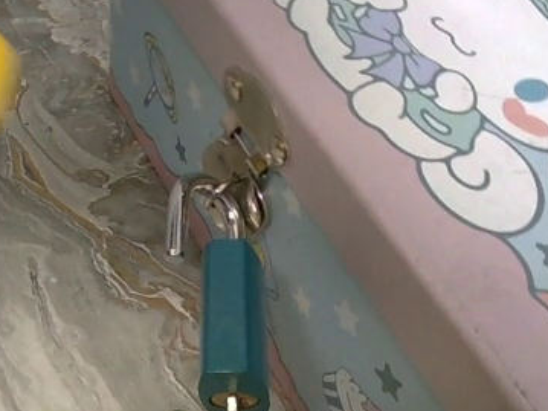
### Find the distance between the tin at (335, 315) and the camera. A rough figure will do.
0.11 metres

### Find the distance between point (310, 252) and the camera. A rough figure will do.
0.11 metres

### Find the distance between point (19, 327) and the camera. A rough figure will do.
0.14 metres

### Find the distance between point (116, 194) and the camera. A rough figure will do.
0.17 metres

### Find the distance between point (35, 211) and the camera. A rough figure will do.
0.16 metres

